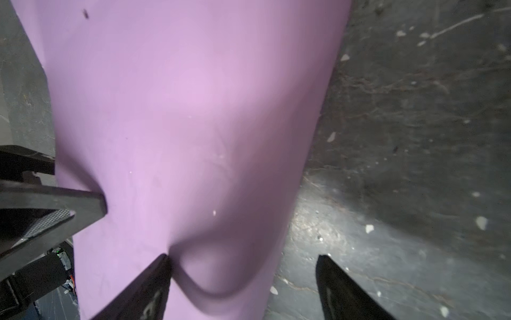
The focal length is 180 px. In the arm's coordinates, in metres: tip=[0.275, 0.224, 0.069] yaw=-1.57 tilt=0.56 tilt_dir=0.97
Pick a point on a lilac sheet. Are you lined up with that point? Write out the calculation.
Lilac sheet: pixel (189, 87)
Spot straight below the gripper: (276, 214)
Gap right in the picture ≈ -0.008 m
Gap up in the picture ≈ 0.079 m
Picture right, in the arm's axes = (cos(yaw), sin(yaw)) = (cos(-1.57), sin(-1.57)) = (0.001, -1.000)
Picture up, in the arm's axes = (-sin(yaw), cos(yaw)) = (1.000, 0.001)
Move = gap right · picture right + gap up · picture up = -0.008 · (0.001, -1.000) + 0.079 · (1.000, 0.001) = (0.079, 0.008) m
Target = tip + move = (0.275, 0.224) + (0.079, 0.008) = (0.354, 0.232) m
Distance to move = √(0.079² + 0.008²) = 0.079 m
Lined up (within 0.02 m)? 0.079 ≥ 0.02, so no
